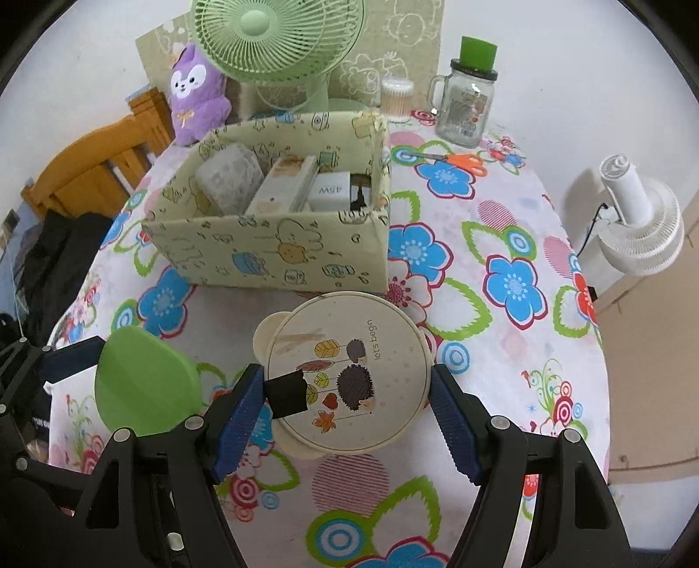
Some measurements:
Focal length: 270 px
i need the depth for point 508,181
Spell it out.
thirty-two centimetres
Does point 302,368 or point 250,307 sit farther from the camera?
point 250,307
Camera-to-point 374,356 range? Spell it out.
eleven centimetres
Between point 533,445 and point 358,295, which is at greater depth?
point 358,295
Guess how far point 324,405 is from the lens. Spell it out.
eleven centimetres
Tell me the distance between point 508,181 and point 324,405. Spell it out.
thirty-nine centimetres
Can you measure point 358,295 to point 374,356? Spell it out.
three centimetres
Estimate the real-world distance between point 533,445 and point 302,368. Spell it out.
ten centimetres
